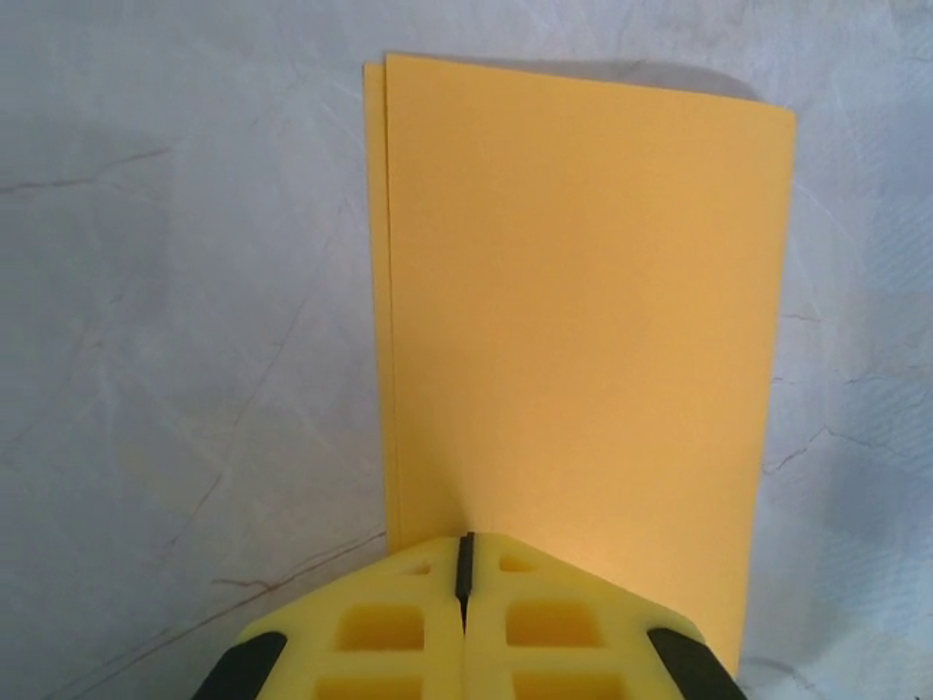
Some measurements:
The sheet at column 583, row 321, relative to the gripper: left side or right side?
Right.
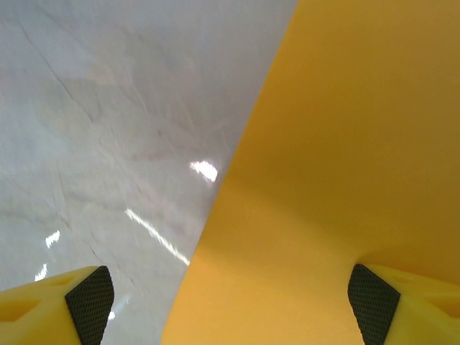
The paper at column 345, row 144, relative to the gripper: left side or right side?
Right.
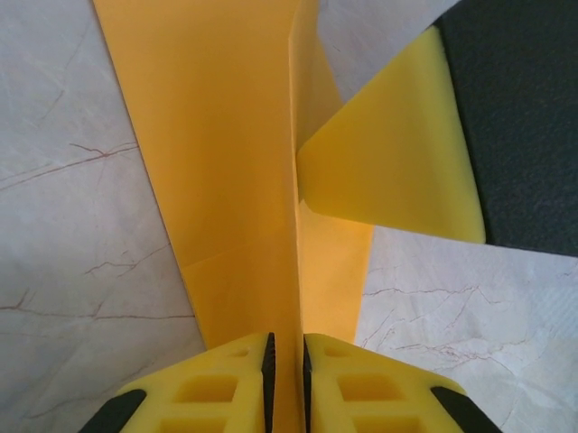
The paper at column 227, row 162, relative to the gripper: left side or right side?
Left.
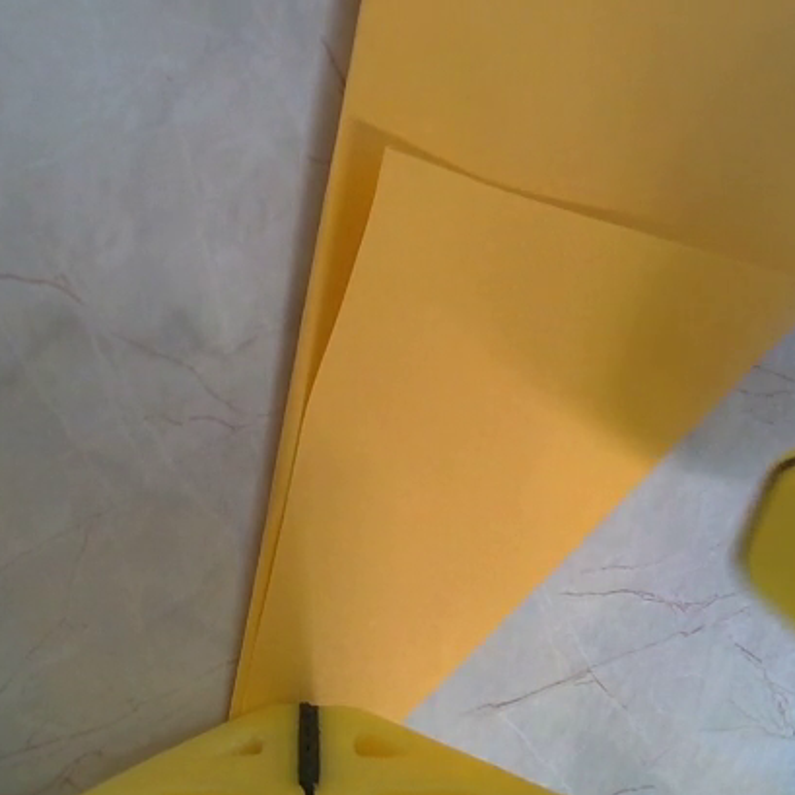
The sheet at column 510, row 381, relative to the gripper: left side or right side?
Right.
